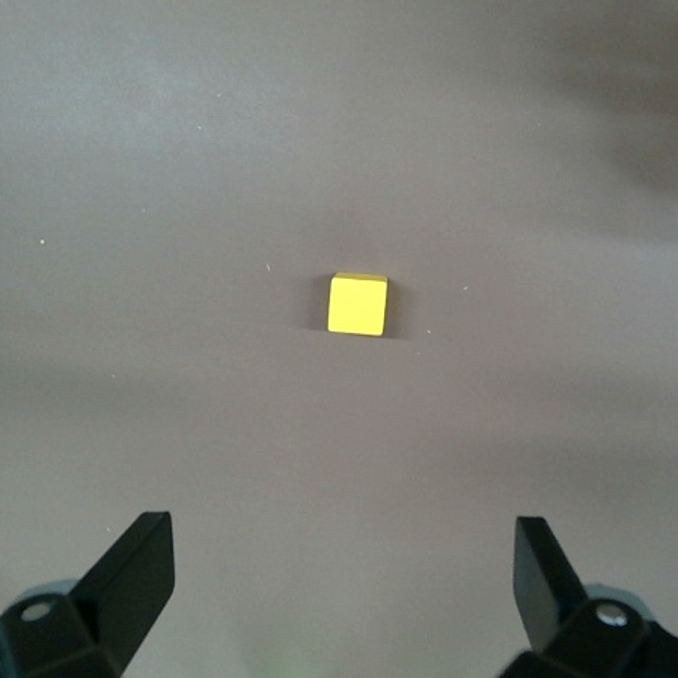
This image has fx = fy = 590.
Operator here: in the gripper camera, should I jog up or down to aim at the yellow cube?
up
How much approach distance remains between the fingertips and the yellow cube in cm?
~36.9cm
